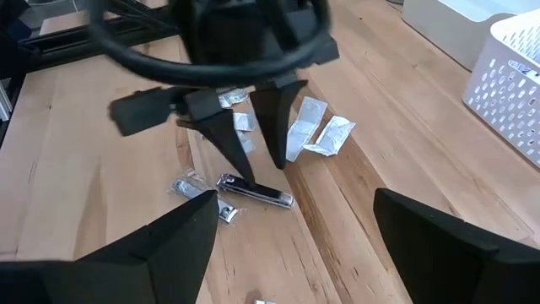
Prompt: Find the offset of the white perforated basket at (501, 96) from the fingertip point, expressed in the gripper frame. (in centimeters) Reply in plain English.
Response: The move that takes the tool tip to the white perforated basket, in its own frame, is 21.2 cm right, 1.3 cm up and 17.5 cm forward.

